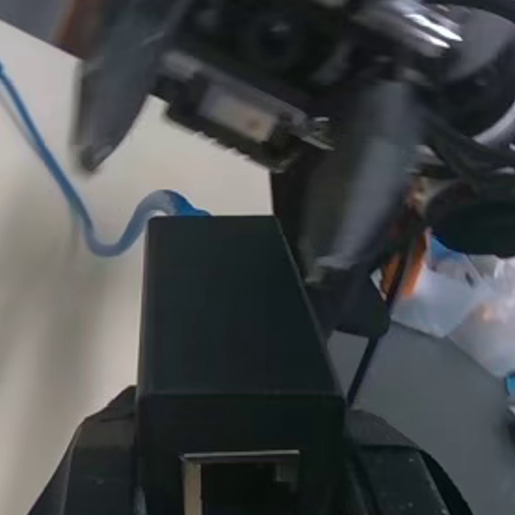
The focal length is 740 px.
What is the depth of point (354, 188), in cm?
13.8
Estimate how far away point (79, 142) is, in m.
0.129
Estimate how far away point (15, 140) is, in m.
0.424
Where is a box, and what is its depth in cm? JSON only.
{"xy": [231, 467], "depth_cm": 7.5}
